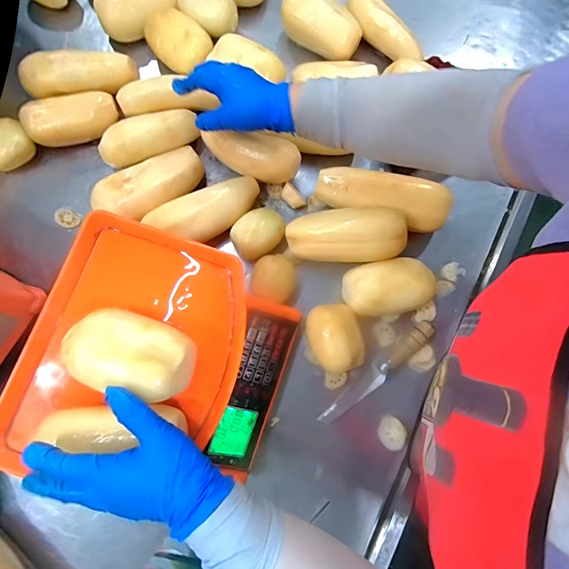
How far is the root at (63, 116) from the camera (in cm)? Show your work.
Edge pixels: (22, 127), (119, 112)
Physical span parallel to the image plane ≈ 14.6 cm
Span in pixels = √((119 - 22)² + (127 - 112)²) = 98 px
Focal length ≈ 340 px
Depth = focal length × physical span / span in pixels = 340 × 14.6 / 98 = 50.7 cm
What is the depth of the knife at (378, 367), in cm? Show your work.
Edge pixels: (323, 422), (431, 324)
Physical span parallel to the image plane ≈ 20.4 cm
Span in pixels = √((431 - 323)² + (422 - 324)²) = 146 px
Depth = focal length × physical span / span in pixels = 340 × 20.4 / 146 = 47.5 cm
